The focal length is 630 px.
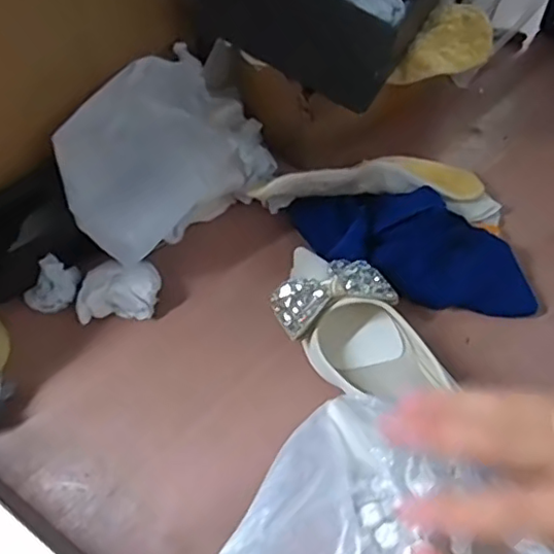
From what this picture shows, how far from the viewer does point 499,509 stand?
222 millimetres

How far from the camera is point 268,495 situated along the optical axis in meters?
0.29

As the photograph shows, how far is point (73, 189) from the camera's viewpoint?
490mm

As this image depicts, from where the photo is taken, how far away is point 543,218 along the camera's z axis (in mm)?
565

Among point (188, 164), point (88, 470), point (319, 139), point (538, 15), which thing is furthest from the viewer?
point (538, 15)

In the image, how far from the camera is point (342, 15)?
430 millimetres

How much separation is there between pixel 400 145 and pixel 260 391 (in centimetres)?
27.5

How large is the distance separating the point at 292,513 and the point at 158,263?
31.0 centimetres

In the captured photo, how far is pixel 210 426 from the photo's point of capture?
1.581 feet

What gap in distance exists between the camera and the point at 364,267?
1.599 ft

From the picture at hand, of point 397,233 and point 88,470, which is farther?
point 397,233

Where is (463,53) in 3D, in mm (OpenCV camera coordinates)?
(156, -187, 528)

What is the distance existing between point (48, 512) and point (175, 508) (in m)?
0.09

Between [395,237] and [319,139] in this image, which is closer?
[395,237]

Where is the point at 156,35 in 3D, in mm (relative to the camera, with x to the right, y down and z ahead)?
(-98, -195, 520)

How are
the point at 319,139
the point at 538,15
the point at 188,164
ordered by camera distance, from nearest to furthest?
the point at 188,164
the point at 319,139
the point at 538,15

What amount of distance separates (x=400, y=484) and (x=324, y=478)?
0.03 metres

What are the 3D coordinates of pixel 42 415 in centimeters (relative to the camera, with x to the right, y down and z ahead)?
(-17.7, 10.5, 48.4)

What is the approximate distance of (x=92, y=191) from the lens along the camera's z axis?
19.42 inches

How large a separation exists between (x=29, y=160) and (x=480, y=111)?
1.410 feet

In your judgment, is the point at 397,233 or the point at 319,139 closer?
the point at 397,233

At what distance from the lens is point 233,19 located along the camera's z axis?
49.3 centimetres

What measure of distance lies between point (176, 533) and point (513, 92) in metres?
0.53
